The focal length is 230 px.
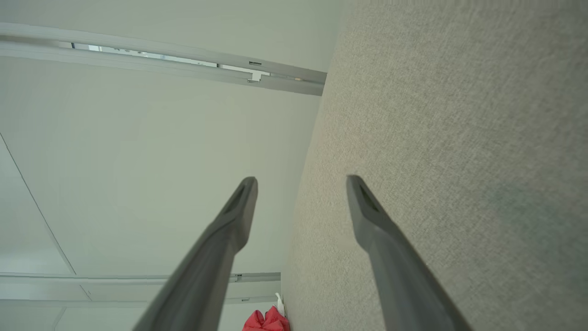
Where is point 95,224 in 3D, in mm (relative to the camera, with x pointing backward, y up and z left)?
(-888, -239, 799)

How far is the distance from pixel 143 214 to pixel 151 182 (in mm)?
171

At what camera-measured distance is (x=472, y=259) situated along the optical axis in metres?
0.124

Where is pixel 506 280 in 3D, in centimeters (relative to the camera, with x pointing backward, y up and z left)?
(-10.9, -5.8, -10.6)

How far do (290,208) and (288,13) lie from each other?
0.706m

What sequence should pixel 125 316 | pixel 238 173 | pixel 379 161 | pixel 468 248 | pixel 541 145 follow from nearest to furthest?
pixel 541 145
pixel 468 248
pixel 379 161
pixel 238 173
pixel 125 316

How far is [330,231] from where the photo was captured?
0.301 meters

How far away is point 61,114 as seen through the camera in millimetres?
662

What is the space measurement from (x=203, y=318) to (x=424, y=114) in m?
0.173

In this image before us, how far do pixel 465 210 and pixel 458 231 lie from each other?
14 millimetres

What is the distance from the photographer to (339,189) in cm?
28.3

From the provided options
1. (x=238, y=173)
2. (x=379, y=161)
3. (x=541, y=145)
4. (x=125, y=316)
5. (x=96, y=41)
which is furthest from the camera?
(x=125, y=316)

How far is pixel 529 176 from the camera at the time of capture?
0.101 metres

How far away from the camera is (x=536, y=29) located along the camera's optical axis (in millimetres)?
99

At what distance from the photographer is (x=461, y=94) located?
0.441 ft

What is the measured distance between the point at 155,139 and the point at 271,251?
727 millimetres

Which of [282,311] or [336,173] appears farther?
[282,311]

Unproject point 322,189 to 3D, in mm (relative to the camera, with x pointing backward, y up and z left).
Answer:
(-342, -38, -43)

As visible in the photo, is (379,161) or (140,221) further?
(140,221)

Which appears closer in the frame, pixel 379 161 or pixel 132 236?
pixel 379 161

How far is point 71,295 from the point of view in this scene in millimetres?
1055

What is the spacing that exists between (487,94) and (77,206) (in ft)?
3.903

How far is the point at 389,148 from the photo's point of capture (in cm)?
19.5
